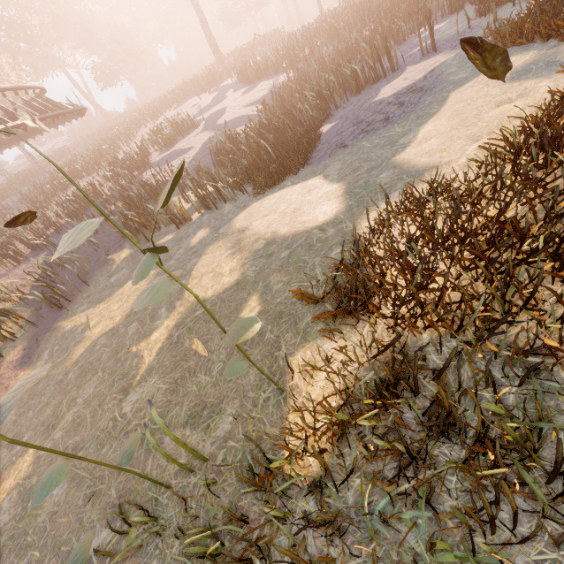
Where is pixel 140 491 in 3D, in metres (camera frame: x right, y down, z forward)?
(-1.55, 2.29, 3.10)

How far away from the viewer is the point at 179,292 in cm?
644

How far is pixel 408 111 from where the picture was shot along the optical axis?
22.9 ft

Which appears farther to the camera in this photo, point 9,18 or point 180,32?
point 180,32

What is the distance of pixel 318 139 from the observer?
957 centimetres

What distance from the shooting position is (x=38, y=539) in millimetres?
3382

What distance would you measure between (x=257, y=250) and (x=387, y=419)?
4.18 metres

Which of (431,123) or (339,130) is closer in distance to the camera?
(431,123)

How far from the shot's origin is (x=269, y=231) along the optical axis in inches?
246

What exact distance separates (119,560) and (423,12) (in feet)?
67.7

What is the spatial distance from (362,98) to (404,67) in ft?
6.31

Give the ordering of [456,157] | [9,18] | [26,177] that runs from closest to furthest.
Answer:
1. [456,157]
2. [26,177]
3. [9,18]

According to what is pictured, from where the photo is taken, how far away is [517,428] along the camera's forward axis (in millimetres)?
1805

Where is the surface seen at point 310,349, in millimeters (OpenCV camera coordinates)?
(328, 776, 3250)

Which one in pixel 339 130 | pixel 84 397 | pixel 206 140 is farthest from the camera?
pixel 206 140

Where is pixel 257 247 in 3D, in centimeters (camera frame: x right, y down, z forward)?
(-52, -74, 598)

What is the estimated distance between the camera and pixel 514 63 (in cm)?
591

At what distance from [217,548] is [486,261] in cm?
340

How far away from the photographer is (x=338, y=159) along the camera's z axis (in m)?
7.20

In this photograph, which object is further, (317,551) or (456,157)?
(456,157)

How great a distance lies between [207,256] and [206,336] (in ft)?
10.0

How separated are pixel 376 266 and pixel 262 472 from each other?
262 centimetres

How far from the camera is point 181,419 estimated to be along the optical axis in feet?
11.6
